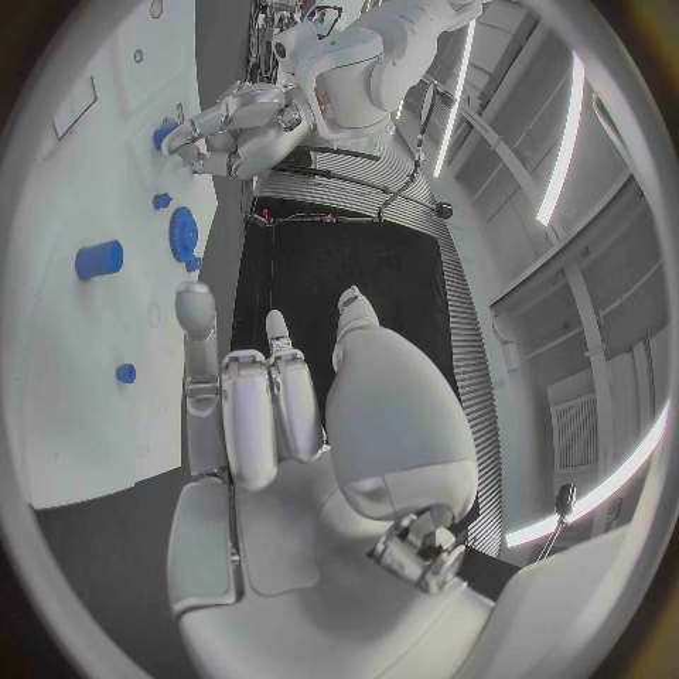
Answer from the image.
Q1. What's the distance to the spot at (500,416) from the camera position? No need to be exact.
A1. I'd estimate 124 centimetres.

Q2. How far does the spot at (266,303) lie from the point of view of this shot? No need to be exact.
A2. 84 centimetres from the camera.

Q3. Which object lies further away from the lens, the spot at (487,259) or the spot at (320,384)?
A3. That's the spot at (487,259).

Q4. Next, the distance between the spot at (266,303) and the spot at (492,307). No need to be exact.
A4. Around 208 centimetres.

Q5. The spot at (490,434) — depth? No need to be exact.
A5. The camera is 116 centimetres from the spot at (490,434).

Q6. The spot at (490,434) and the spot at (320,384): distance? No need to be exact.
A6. Just about 144 centimetres.

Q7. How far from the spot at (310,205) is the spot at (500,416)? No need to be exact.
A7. Looks like 199 centimetres.

